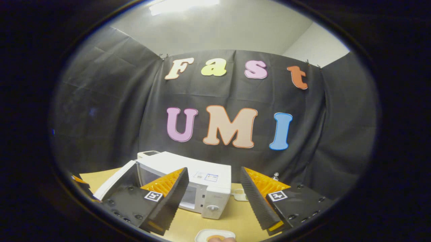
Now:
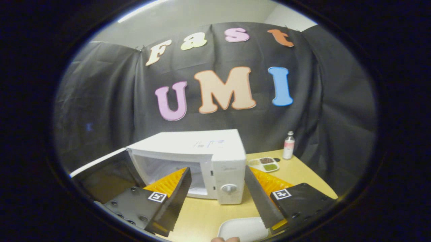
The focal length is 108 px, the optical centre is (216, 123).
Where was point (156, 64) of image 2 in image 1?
[174, 81]
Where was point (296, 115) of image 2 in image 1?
[287, 158]
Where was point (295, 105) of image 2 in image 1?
[289, 150]
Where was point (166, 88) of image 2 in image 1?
[178, 110]
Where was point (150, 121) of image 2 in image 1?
[155, 134]
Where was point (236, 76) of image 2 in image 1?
[243, 117]
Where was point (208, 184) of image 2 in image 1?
[198, 202]
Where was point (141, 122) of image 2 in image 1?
[147, 133]
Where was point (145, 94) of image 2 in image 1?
[157, 107]
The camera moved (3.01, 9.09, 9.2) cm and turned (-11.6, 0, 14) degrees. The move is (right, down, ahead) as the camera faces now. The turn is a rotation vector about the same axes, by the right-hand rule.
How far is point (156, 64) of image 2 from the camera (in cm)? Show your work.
Same point in image 1: (174, 81)
Lens distortion: too large to triangulate
Estimated depth ~ 69.5 cm
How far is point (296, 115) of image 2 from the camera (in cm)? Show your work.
Same point in image 1: (287, 158)
Lens distortion: too large to triangulate
Estimated depth ~ 60.1 cm
